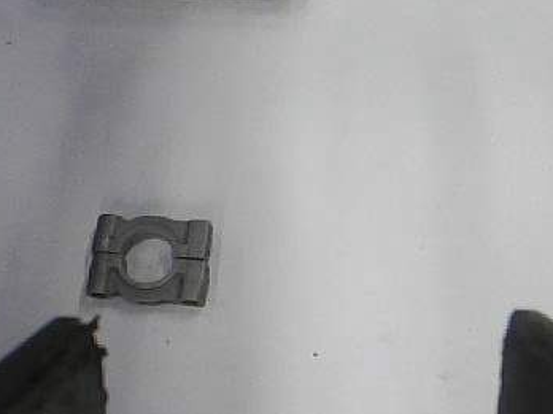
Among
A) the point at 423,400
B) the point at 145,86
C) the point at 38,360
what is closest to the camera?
the point at 38,360

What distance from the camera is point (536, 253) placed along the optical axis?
359 mm

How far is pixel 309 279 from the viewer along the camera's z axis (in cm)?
35.5

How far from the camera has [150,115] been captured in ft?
1.280

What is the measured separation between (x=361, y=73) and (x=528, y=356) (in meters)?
0.311

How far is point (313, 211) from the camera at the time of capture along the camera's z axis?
14.52 inches

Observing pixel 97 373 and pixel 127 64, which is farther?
pixel 127 64

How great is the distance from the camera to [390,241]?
362 millimetres

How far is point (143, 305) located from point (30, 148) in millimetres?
99

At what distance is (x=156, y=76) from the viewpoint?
0.399 metres

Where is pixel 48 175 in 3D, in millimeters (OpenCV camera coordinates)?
(-109, -15, 376)

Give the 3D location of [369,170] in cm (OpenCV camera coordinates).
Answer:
(4.5, -1.8, 37.7)

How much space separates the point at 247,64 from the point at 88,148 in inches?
3.59

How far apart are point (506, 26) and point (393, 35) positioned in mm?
59

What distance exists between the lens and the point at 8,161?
0.379 meters

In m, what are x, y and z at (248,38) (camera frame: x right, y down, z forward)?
(-0.015, -0.088, 0.409)

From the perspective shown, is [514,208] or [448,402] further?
[514,208]

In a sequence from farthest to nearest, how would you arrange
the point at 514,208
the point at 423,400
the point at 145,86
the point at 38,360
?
1. the point at 145,86
2. the point at 514,208
3. the point at 423,400
4. the point at 38,360

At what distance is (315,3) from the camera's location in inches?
16.45

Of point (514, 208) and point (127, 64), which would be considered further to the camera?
point (127, 64)

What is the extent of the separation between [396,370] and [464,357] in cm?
3.0

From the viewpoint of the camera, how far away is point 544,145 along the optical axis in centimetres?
38.0

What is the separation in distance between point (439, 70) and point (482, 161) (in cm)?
5.5
